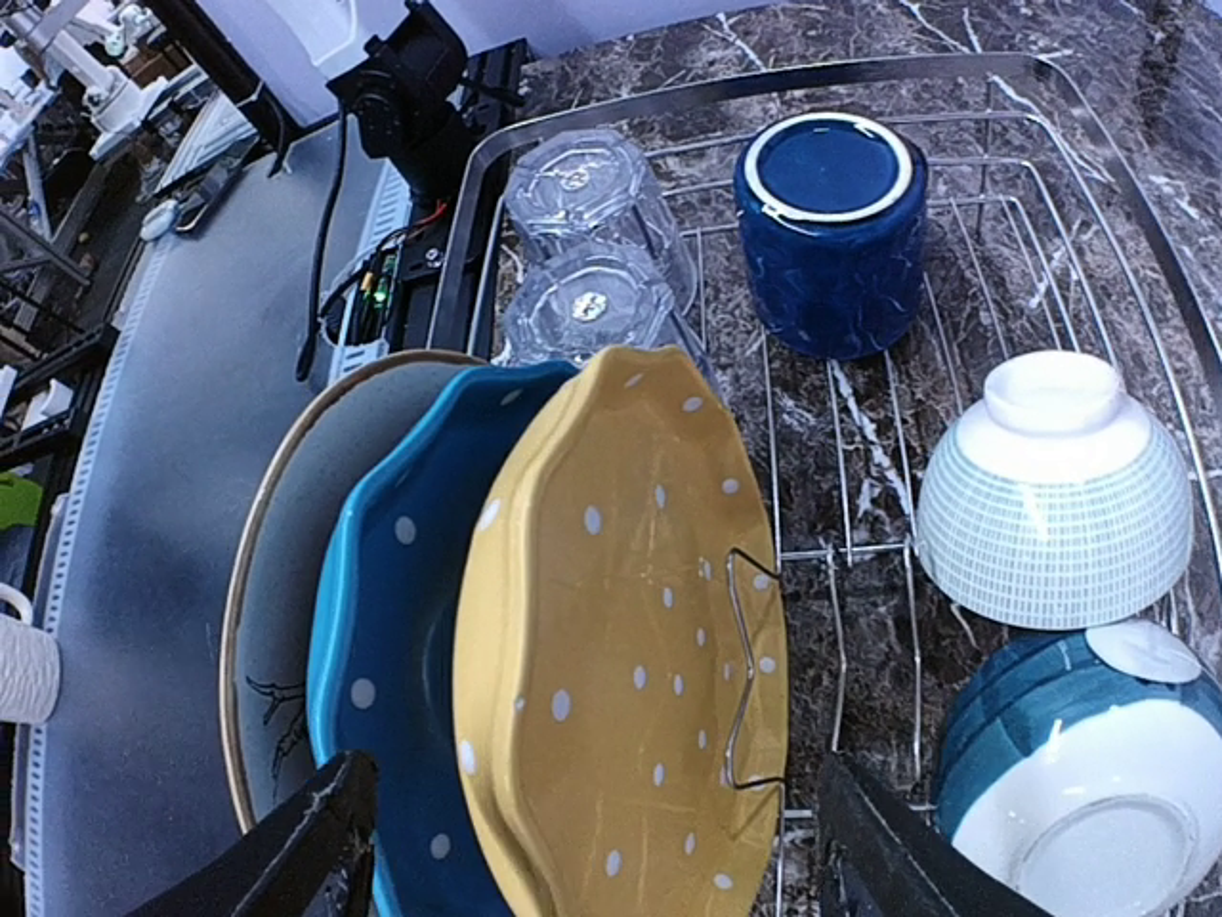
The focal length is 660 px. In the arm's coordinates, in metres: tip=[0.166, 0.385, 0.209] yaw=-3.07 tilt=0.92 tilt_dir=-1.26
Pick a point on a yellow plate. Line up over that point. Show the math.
Yellow plate: at (600, 660)
Spot straight below the gripper: (730, 758)
Gap right in the picture ~ -0.016 m
Gap up in the picture ~ 0.029 m
Picture right, in the arm's axes = (cos(yaw), sin(yaw)) = (cos(-3.07), sin(-3.07)) = (-0.997, -0.072)
Picture up, in the arm's axes = (-sin(yaw), cos(yaw)) = (0.072, -0.997)
Move = gap right * picture right + gap up * picture up = -0.016 * (-0.997, -0.072) + 0.029 * (0.072, -0.997) = (0.018, -0.028) m
Target = tip + move = (0.166, 0.385) + (0.018, -0.028) = (0.184, 0.357) m
Length of the move = sqrt(0.018**2 + (-0.028)**2) = 0.033 m
Lined up already (within 0.02 m)? 0.033 >= 0.02, so no
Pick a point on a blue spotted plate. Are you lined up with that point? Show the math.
Blue spotted plate: at (379, 698)
Spot straight below the gripper: (730, 758)
Gap right in the picture ~ -0.063 m
Gap up in the picture ~ 0.017 m
Picture right, in the arm's axes = (cos(yaw), sin(yaw)) = (cos(-3.07), sin(-3.07)) = (-0.997, -0.072)
Picture up, in the arm's axes = (-sin(yaw), cos(yaw)) = (0.072, -0.997)
Move = gap right * picture right + gap up * picture up = -0.063 * (-0.997, -0.072) + 0.017 * (0.072, -0.997) = (0.064, -0.012) m
Target = tip + move = (0.166, 0.385) + (0.064, -0.012) = (0.230, 0.373) m
Length of the move = sqrt(0.064**2 + (-0.012)**2) = 0.065 m
Lined up (within 0.02 m)? 0.065 >= 0.02, so no
